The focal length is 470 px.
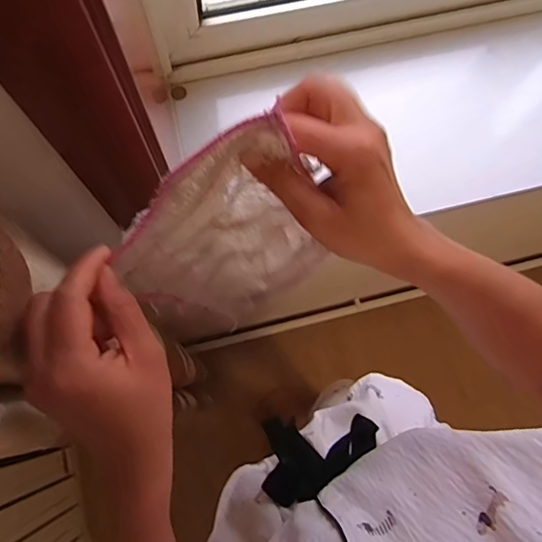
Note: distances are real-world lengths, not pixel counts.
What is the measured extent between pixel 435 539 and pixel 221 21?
0.58m

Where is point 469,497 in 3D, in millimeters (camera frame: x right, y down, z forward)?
(123, 141, 291)

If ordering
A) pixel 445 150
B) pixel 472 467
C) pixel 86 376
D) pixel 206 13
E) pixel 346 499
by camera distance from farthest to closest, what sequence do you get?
pixel 445 150, pixel 206 13, pixel 346 499, pixel 472 467, pixel 86 376

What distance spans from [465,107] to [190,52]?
59.4 cm

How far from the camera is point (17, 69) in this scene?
0.818 feet

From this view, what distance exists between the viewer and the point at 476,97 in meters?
0.90

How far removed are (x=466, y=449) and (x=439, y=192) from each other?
2.848 feet

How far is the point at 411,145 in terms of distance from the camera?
104.4 centimetres

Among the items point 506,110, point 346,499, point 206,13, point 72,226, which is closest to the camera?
point 346,499

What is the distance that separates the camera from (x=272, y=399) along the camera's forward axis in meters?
1.54

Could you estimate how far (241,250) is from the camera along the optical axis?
0.42 meters

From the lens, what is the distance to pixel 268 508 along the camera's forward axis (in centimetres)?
51.6

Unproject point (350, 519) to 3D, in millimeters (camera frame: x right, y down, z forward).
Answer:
(57, 176, 332)

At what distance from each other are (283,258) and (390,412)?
0.855 feet

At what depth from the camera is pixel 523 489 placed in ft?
0.87

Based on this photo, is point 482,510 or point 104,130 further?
point 104,130

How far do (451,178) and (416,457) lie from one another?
0.83m

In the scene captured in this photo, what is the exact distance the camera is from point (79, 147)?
1.073 ft

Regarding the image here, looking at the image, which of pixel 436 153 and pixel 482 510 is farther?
pixel 436 153

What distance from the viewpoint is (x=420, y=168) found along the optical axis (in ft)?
3.52

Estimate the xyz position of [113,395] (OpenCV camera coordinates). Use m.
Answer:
(-0.092, 0.073, 0.274)

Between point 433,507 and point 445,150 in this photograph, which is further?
point 445,150

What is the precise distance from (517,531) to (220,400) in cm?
132.6
